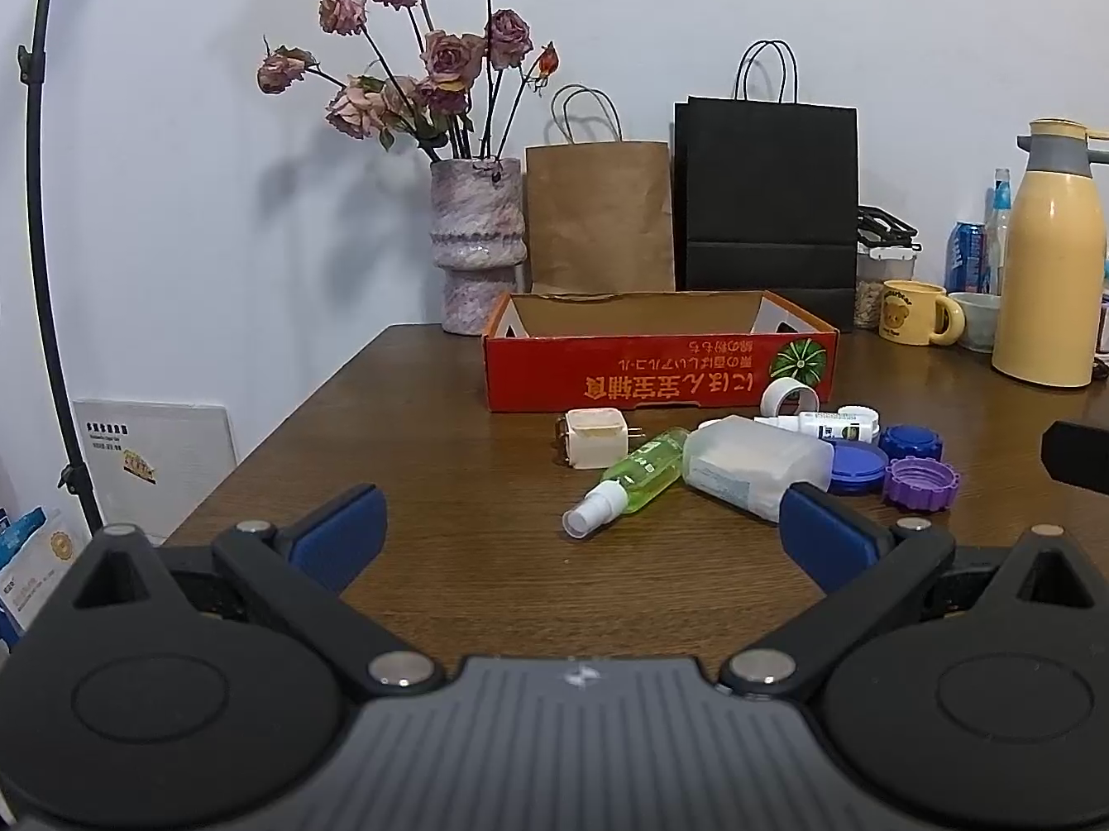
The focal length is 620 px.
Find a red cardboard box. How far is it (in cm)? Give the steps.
Location: (663, 364)
Opposite edges: (483, 352), (837, 352)
Size in pixels = 837 - 483 = 354 px
Physical size ≈ 32.7 cm
Distance = focal length · physical size / size in pixels = 620 · 32.7 / 354 = 57.3 cm
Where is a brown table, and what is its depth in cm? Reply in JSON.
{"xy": [440, 529], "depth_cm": 36.3}
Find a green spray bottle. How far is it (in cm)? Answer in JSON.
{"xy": [638, 475], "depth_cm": 37.6}
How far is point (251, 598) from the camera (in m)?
0.07
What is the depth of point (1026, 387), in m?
0.58
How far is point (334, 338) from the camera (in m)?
0.95
